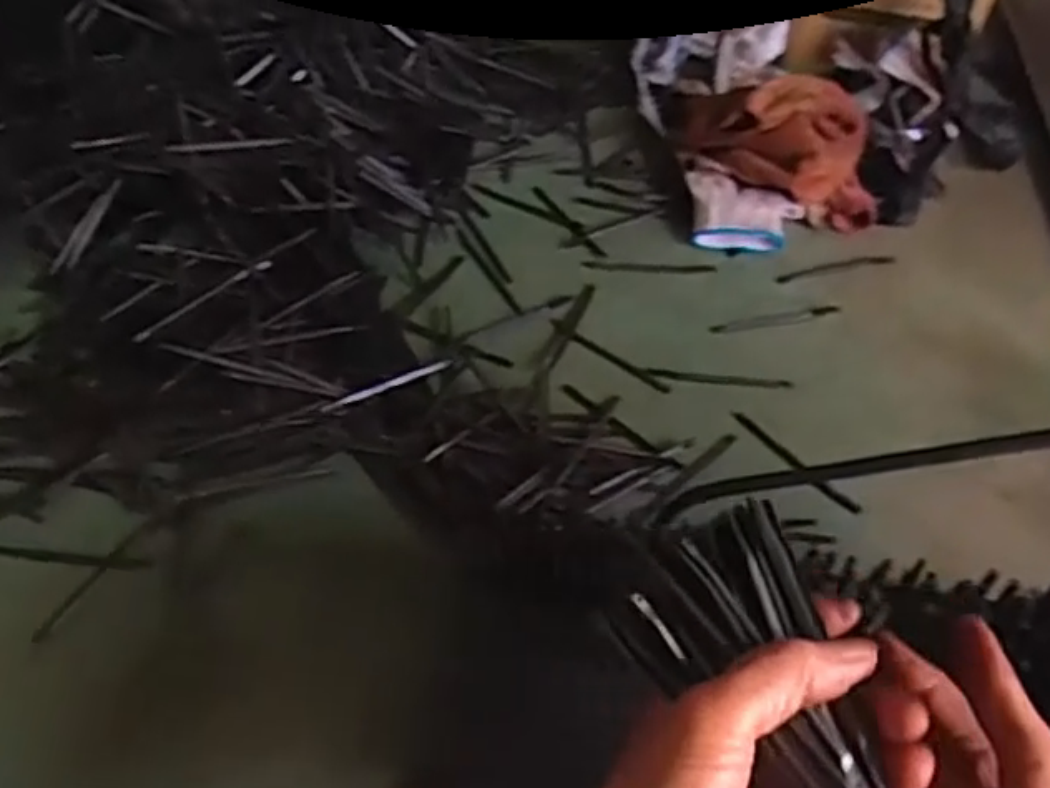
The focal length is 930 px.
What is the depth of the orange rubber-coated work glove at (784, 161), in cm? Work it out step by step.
Opposite edges: (685, 177), (867, 136)
Physical size ≈ 15.9 cm
Size in pixels = √((867 - 685)² + (177 - 136)²) = 187 px
Depth = focal length · physical size / size in pixels = 930 · 15.9 / 187 = 79.1 cm
